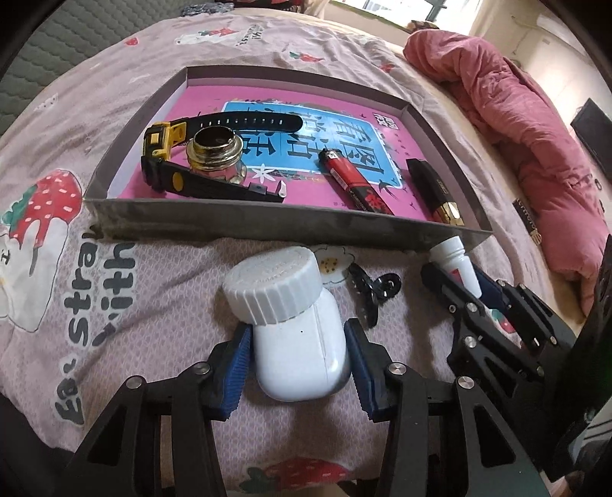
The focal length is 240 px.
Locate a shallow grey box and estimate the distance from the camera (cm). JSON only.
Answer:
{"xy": [267, 226], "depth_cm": 12.8}

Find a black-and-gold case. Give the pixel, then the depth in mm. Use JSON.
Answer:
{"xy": [436, 190], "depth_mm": 174}

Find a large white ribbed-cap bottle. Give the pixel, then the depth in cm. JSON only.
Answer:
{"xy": [298, 344], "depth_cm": 9.7}

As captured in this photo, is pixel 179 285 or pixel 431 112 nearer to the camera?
pixel 179 285

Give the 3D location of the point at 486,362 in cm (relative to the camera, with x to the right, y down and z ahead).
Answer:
(9.0, 4.9, 8.1)

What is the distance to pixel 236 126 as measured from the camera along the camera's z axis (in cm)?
16.9

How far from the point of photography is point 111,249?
0.112 meters

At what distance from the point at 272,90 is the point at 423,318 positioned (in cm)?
28.8

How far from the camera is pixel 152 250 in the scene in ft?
0.393

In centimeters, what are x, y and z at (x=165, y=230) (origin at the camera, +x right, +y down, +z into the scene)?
(-8.0, -1.9, 12.1)

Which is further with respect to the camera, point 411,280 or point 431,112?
point 431,112

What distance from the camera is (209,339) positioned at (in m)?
0.114

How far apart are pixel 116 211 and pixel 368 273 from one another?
0.531ft

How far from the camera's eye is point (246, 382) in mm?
109

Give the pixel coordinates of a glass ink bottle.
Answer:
(215,156)

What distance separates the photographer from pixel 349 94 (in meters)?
0.248

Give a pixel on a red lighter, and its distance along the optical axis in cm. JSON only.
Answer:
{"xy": [355, 183], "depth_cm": 16.0}

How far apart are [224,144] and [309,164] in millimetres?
75

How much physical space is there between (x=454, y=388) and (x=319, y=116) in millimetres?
258

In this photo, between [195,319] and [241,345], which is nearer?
[241,345]

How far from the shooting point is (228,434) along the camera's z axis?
0.313 feet

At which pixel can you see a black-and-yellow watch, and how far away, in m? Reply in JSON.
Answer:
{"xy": [168, 152], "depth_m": 0.113}

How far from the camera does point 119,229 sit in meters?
0.113
